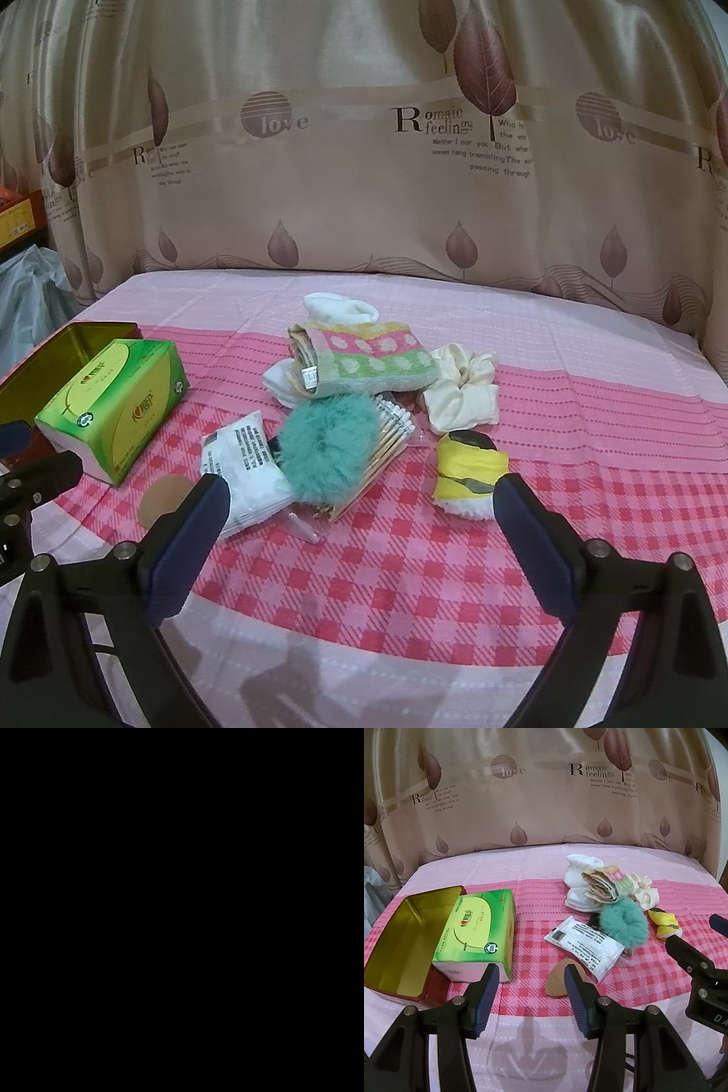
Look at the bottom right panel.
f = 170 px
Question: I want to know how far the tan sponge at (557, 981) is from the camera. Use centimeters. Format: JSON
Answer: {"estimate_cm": 18.8}

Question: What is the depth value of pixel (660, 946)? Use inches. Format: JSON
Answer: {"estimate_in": 9.4}

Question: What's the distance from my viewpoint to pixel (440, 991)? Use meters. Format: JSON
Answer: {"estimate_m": 0.179}

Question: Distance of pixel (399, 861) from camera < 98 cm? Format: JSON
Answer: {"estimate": true}

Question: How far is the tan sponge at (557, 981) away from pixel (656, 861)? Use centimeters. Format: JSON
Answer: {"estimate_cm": 50.4}

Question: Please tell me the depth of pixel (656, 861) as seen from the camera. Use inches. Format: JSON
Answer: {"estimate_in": 18.0}

